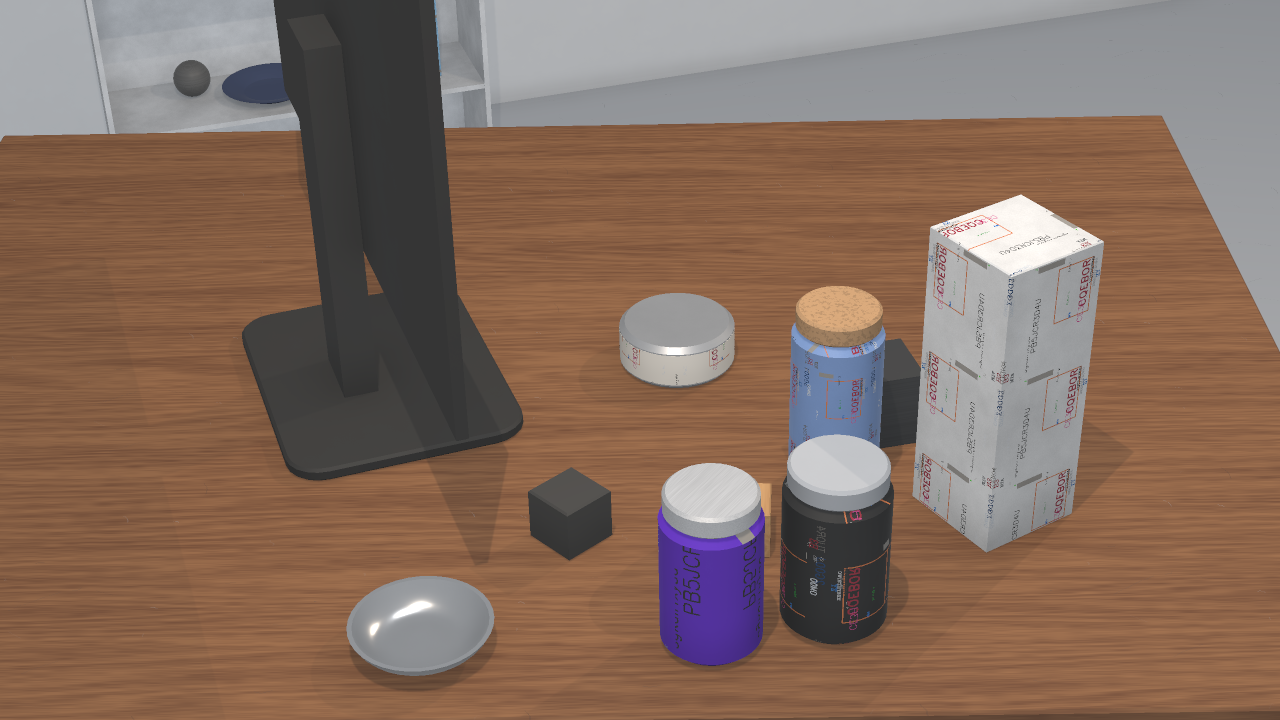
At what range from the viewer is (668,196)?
5.622 feet

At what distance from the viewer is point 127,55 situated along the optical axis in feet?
10.281

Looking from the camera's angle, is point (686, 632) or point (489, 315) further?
point (489, 315)

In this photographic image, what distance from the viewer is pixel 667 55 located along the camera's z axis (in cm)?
374.7

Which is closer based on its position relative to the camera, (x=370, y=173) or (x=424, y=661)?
(x=424, y=661)

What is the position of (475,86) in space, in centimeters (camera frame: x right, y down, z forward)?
(-25.8, -42.9, 315.0)

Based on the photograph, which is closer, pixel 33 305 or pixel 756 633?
pixel 756 633

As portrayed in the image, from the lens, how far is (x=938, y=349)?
126.8 cm

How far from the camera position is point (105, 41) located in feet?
10.208

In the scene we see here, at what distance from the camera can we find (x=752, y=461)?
1.384 metres

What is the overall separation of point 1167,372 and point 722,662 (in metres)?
0.464

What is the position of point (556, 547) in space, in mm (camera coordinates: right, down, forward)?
(-54, 121, 1299)

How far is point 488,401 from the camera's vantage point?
1.435 m

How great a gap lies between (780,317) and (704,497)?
1.325ft

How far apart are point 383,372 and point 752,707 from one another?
17.12 inches

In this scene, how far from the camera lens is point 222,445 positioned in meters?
1.413

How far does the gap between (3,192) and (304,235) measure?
0.944ft
